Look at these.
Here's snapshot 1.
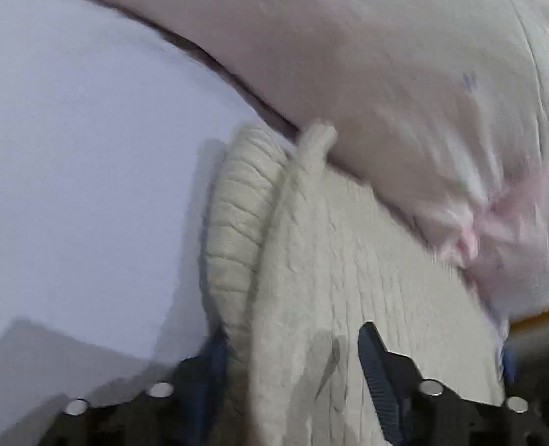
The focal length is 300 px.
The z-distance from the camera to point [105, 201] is 9.9 cm.
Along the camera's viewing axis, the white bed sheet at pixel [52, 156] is 8.9 cm out.
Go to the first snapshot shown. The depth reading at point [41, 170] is 8.4 cm.
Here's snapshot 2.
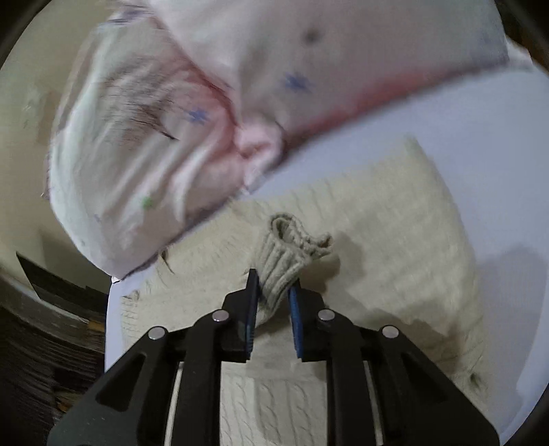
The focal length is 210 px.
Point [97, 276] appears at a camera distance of 77.0 cm.
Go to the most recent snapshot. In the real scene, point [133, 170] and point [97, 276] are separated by 96.2 cm, point to point.
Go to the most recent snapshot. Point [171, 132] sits 18.8 cm from the camera.
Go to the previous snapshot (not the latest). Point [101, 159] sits 10.4 cm from the camera.
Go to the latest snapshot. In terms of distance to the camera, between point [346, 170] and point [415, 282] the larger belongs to point [346, 170].
